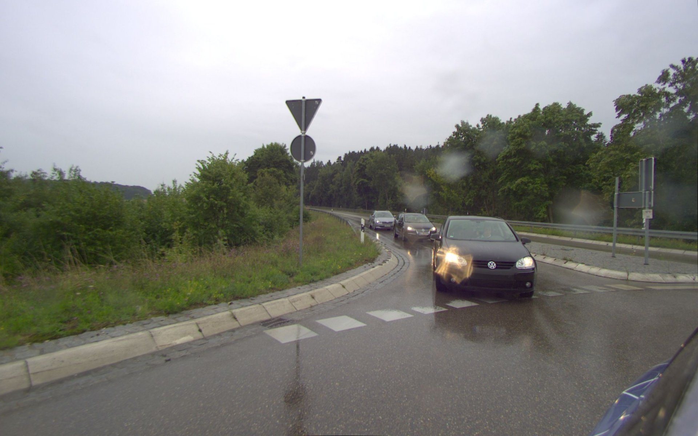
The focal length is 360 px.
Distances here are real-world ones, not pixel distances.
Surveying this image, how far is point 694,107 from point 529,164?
1226cm

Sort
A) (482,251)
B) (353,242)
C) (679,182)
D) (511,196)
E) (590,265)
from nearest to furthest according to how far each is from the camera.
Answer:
(482,251)
(590,265)
(353,242)
(679,182)
(511,196)

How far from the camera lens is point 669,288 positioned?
759 centimetres

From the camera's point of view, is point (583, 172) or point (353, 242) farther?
point (583, 172)

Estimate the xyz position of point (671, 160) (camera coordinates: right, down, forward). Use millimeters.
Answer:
(23981, -3787, 26456)

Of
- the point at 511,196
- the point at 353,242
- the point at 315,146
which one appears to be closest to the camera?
the point at 315,146

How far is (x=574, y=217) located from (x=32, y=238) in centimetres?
3929

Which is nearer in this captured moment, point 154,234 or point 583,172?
point 154,234

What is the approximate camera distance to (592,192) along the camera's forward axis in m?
33.6

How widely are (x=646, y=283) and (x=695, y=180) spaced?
24011mm

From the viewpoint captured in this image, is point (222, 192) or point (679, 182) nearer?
point (222, 192)

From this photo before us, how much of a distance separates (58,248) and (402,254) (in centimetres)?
1059

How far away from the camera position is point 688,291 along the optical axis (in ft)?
23.7

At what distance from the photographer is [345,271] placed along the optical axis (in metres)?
7.95

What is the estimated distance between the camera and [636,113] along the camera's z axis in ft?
83.9

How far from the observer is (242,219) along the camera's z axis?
1689 cm

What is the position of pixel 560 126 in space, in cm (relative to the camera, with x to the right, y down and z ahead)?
(2316, -902, 3869)

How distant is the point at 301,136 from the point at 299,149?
290 mm

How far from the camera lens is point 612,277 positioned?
8854mm

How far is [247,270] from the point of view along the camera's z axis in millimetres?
7147

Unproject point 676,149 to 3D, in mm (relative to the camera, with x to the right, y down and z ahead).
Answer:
(23560, -4416, 25646)

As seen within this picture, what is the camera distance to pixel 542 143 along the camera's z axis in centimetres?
3298

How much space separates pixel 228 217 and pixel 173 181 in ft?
40.4
